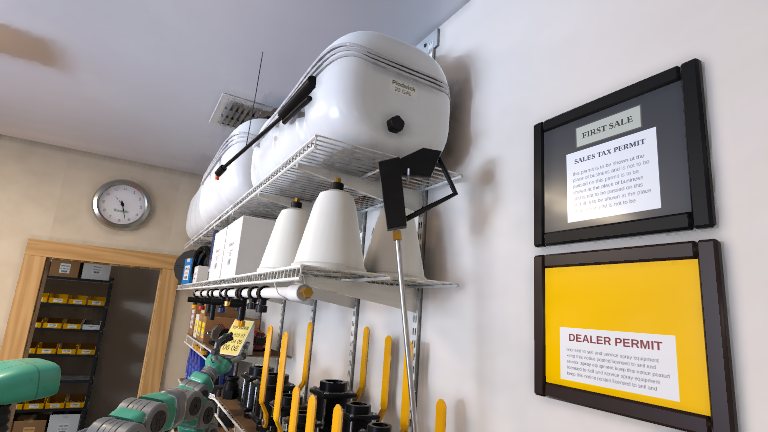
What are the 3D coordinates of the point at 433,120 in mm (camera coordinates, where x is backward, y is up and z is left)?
(-1065, 231, -119)

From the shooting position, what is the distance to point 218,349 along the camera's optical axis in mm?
1538

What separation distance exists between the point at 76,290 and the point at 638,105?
642.8 cm

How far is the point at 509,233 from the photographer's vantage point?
0.949 metres

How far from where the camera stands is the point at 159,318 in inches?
112.47

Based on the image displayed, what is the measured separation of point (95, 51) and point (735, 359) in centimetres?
202.0

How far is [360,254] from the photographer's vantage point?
3.289 feet

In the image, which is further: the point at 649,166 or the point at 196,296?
the point at 196,296

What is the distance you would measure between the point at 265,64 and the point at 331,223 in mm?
932

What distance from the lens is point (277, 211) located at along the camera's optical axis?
1684 millimetres

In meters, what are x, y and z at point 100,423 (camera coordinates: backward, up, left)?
(-0.971, -0.457, 0.624)

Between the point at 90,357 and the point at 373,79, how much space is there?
19.843 ft

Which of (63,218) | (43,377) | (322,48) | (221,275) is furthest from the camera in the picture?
(63,218)

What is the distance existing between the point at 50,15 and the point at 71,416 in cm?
519.9

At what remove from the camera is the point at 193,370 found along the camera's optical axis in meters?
2.405

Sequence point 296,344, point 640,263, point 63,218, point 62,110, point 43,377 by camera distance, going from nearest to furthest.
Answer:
1. point 640,263
2. point 43,377
3. point 296,344
4. point 62,110
5. point 63,218

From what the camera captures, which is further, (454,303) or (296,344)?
(296,344)

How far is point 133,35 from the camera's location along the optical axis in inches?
59.65

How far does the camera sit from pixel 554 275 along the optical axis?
81.5 cm

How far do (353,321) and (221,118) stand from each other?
4.095ft

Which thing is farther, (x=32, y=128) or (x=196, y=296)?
(x=32, y=128)

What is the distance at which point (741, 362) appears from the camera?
560 mm

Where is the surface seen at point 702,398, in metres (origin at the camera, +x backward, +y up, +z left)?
(-0.581, -0.240, -0.419)
